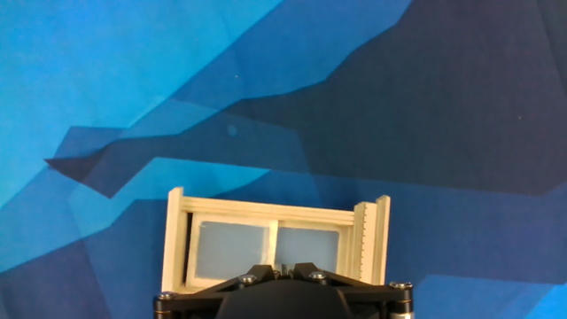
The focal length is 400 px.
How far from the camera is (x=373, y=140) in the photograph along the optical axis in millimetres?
287

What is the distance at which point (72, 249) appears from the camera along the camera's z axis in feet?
0.938

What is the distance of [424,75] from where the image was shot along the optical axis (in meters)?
0.285

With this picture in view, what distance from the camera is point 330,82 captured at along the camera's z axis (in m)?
0.284

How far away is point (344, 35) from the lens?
282 millimetres

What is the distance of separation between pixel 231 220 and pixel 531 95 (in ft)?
0.761

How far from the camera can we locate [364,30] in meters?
0.282

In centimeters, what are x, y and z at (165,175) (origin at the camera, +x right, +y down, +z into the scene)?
(-8.6, 0.8, 28.4)

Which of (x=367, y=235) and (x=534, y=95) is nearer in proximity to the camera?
(x=367, y=235)

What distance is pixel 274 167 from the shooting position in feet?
0.939

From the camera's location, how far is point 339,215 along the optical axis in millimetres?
276

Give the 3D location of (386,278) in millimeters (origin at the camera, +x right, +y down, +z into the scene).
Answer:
(73, 83, 294)

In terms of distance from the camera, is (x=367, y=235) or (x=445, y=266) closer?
(x=367, y=235)

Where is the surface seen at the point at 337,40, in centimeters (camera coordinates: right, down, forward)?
(3.5, -8.8, 28.2)

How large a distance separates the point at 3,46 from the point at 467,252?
14.19 inches

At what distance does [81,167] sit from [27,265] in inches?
3.16

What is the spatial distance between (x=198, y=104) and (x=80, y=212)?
11.4cm

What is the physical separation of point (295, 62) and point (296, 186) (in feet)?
0.289

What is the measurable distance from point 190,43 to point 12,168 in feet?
0.501

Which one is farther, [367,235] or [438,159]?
[438,159]

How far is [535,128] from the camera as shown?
0.290 m
